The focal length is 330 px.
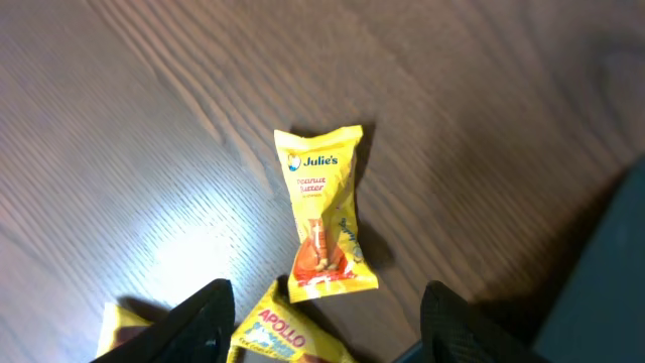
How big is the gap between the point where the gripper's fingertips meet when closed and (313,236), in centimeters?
12.6

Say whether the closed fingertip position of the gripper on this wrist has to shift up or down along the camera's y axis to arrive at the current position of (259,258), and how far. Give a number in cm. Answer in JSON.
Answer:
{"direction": "down", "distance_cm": 2.8}

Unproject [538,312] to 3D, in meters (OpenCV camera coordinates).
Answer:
(0.162, 0.099, 0.245)

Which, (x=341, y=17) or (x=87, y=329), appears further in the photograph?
(x=87, y=329)

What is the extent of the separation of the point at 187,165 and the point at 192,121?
0.117 feet

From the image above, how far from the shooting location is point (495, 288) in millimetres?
247

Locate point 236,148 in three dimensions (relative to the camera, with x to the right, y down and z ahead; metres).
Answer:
(-0.070, -0.026, 0.259)

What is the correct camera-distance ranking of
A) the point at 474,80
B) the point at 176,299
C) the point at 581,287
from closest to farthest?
the point at 581,287
the point at 474,80
the point at 176,299

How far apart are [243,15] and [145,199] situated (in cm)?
16.7

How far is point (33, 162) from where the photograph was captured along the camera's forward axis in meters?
0.274

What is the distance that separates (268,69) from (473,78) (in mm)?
155

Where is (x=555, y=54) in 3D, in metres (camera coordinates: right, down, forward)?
(0.170, -0.093, 0.238)

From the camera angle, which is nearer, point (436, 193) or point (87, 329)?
point (436, 193)

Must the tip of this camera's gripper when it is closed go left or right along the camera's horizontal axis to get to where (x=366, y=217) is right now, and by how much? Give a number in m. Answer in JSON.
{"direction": "right", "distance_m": 0.033}

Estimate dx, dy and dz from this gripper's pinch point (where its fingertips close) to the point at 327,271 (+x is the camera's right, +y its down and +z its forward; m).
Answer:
(0.002, 0.028, 0.128)

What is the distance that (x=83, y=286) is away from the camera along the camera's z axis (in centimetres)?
27.5

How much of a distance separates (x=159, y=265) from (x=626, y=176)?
0.365 meters

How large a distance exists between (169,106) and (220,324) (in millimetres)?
224

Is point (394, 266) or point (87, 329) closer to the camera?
point (394, 266)

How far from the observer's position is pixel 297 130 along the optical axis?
255mm

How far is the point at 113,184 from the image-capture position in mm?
269

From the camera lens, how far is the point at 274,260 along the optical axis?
0.854ft

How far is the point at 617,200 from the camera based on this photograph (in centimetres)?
22.7

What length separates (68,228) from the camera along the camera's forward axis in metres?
0.274

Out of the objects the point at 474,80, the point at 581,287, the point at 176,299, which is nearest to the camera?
the point at 581,287

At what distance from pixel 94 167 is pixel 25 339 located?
0.163 meters

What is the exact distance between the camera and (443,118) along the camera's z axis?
24.6 cm
